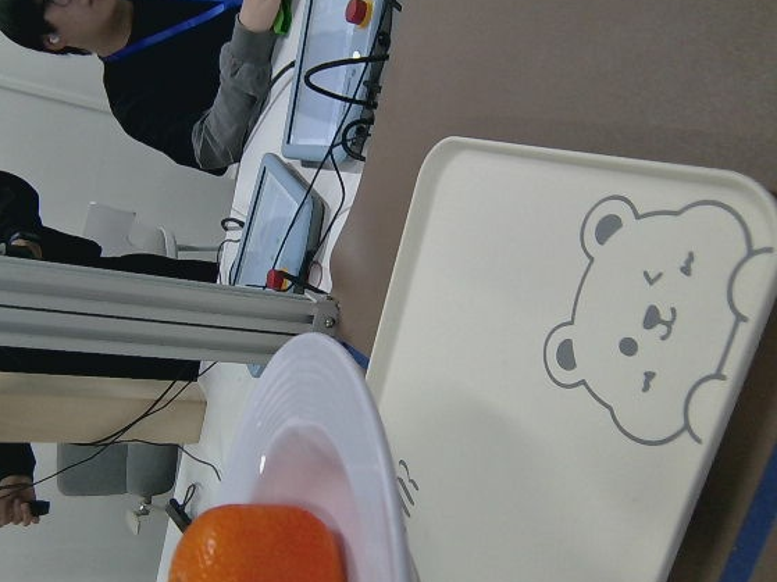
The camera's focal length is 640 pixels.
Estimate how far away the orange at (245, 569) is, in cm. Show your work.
Actual size ≈ 4.9 cm
Edge pixels: (170, 569), (342, 569)
Size in the image = 342 − 170 = 172 px
Distance = focal length × actual size / size in the image = 640 × 4.9 / 172 = 18.2 cm
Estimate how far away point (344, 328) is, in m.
0.57
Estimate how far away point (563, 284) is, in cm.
35.5
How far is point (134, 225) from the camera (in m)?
2.06
